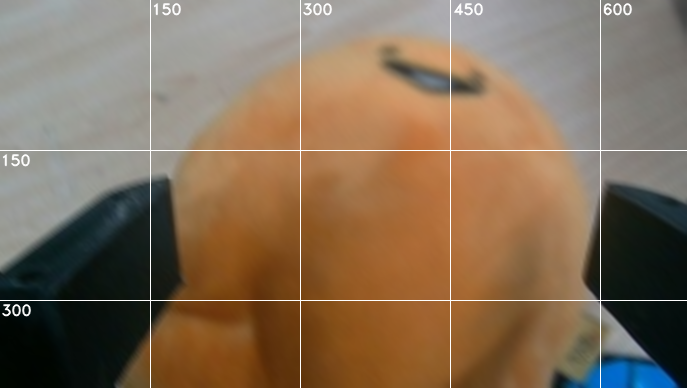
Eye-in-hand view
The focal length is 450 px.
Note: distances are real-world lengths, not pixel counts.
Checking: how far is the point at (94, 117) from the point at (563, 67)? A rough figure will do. 26 cm
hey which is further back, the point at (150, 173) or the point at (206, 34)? The point at (206, 34)
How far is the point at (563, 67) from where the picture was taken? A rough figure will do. 24 cm
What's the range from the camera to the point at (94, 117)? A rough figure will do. 25 cm
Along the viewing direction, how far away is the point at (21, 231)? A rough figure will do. 22 cm
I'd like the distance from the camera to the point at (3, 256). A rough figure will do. 21 cm
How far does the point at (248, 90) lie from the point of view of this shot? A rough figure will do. 24 cm
